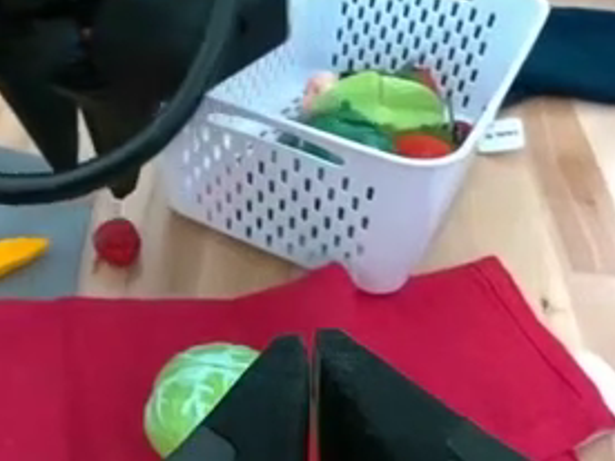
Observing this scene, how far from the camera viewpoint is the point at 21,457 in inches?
9.81

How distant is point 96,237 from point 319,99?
144 millimetres

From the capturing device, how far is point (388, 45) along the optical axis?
1.502 feet

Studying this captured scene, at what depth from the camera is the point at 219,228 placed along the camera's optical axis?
0.350 m

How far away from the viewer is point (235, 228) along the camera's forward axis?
0.345 m

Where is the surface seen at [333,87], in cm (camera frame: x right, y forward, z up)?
(1.3, 40.6, 7.9)

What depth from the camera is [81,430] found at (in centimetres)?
26.1

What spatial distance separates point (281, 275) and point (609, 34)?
358mm

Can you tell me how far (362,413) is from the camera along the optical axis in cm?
7.8

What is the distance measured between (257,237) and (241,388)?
0.260 metres

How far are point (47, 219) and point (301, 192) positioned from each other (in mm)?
130

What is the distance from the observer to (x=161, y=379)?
0.254 m

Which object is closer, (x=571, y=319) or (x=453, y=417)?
(x=453, y=417)

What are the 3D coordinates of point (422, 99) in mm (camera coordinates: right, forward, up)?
(60, 393, 70)

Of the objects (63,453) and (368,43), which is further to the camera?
(368,43)

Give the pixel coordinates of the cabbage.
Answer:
[197, 393]

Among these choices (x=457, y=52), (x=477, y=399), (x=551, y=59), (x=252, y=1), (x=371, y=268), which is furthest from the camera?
(x=551, y=59)

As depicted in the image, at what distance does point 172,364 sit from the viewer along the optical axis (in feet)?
0.850
